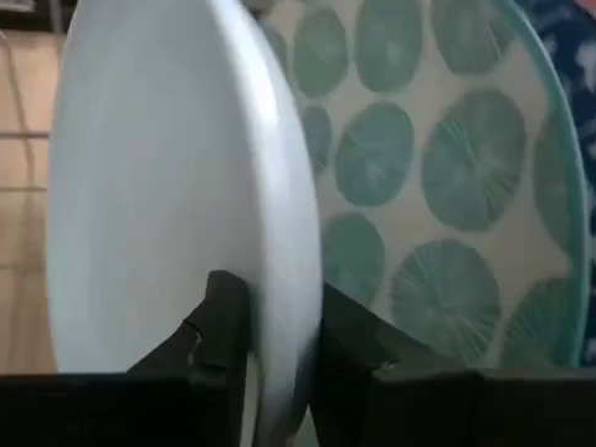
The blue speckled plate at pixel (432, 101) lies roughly 2.6 in from the fingertips.
